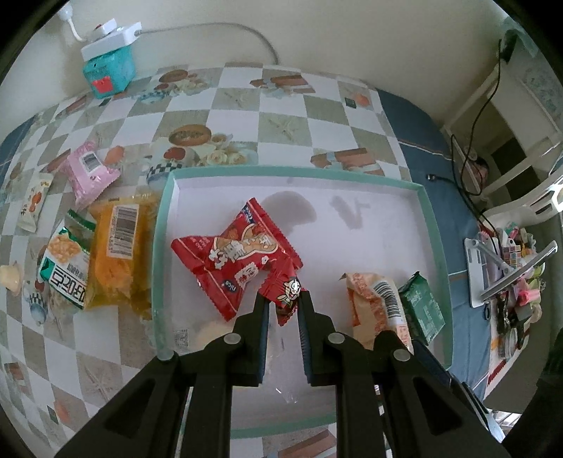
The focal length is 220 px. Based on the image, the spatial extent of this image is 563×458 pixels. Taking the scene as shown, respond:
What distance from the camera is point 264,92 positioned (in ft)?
0.88

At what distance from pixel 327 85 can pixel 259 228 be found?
300 millimetres

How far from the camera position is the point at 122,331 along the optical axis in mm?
148

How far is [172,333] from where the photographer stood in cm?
15.6

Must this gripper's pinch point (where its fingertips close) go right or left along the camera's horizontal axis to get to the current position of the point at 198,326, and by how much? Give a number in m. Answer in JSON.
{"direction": "left", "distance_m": 0.068}

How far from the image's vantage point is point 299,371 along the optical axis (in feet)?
0.55

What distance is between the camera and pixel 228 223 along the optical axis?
19.4cm

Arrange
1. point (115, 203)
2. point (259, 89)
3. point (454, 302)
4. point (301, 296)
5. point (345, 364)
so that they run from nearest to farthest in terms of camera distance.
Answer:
point (345, 364) → point (301, 296) → point (115, 203) → point (454, 302) → point (259, 89)

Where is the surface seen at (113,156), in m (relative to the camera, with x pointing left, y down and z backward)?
(0.209, -0.106, -0.194)

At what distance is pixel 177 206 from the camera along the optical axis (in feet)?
0.62

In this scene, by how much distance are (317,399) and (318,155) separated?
0.26 meters

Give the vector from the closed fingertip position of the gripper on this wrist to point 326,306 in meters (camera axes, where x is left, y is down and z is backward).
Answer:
(-0.042, 0.024, -0.058)

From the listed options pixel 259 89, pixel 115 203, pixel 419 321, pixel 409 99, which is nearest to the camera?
pixel 115 203

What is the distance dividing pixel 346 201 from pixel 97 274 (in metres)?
0.25

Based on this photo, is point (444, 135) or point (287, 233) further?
point (444, 135)

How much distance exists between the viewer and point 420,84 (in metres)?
0.30

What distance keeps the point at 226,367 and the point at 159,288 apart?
0.11m

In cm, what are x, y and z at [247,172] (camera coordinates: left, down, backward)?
(3.0, -6.4, -19.2)

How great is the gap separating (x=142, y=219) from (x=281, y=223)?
12.8 cm

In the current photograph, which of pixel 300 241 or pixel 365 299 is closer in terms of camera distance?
pixel 365 299

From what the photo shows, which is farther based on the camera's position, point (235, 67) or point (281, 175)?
point (235, 67)

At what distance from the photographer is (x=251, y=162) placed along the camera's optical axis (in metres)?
0.22

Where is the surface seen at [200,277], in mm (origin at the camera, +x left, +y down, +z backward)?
(57, 26, -146)

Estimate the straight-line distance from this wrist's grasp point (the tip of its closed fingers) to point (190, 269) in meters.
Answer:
0.07

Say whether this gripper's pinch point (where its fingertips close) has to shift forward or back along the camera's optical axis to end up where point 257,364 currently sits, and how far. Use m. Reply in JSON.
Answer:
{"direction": "back", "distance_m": 0.060}

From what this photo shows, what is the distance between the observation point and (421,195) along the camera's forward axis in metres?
0.23

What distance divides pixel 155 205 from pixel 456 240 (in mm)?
405
